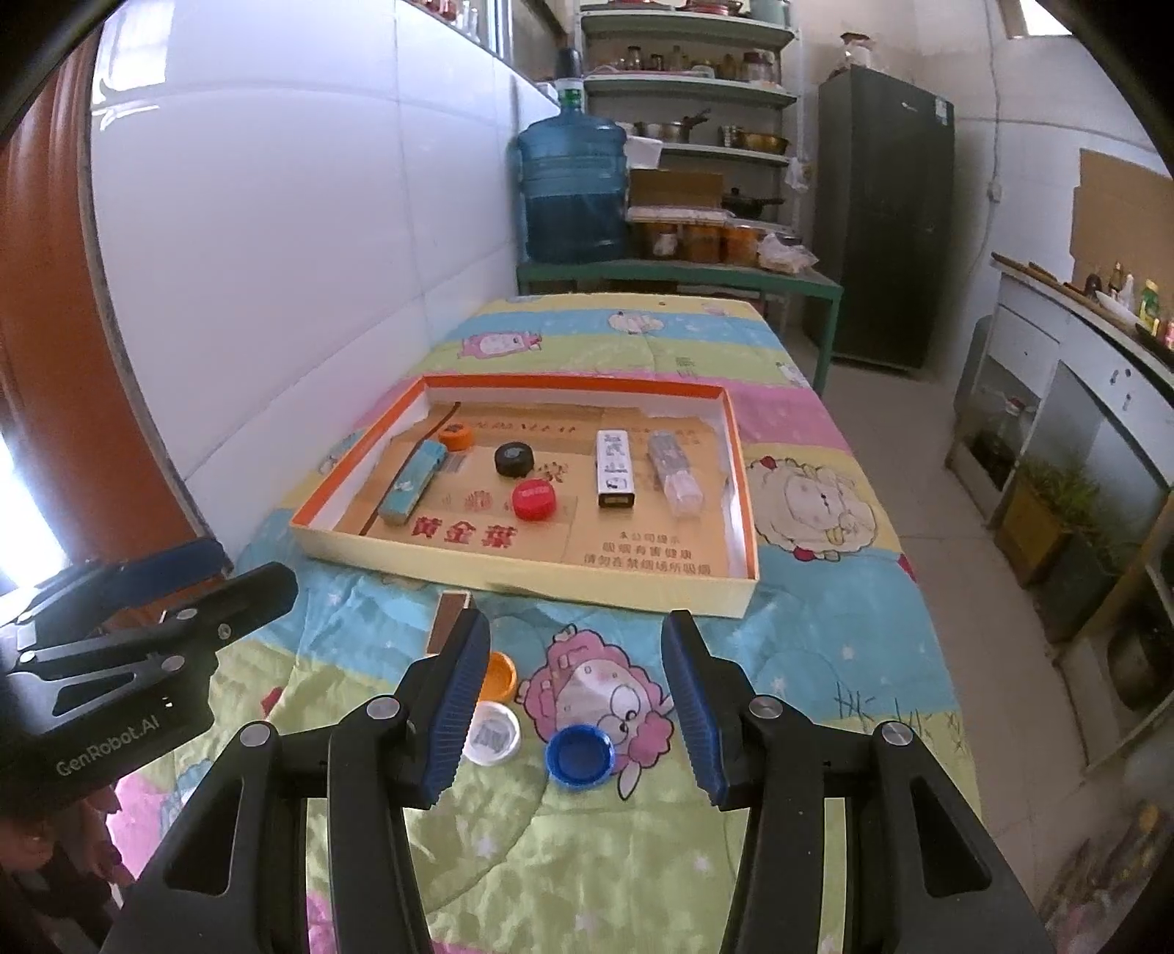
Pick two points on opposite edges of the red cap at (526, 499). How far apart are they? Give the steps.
Physical span: about 3.0 cm
Opposite edges: (511, 499), (556, 499)
Apparent span = 556 - 511 = 45 px
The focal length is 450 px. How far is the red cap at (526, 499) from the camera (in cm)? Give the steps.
Distance from the camera = focal length * physical span / apparent span = 450 * 3.0 / 45 = 30.0 cm
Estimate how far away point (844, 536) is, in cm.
28.1
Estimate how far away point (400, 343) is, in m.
0.53
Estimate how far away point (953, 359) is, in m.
1.55
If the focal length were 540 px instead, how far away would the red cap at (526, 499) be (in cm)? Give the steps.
Distance from the camera = focal length * physical span / apparent span = 540 * 3.0 / 45 = 36.0 cm
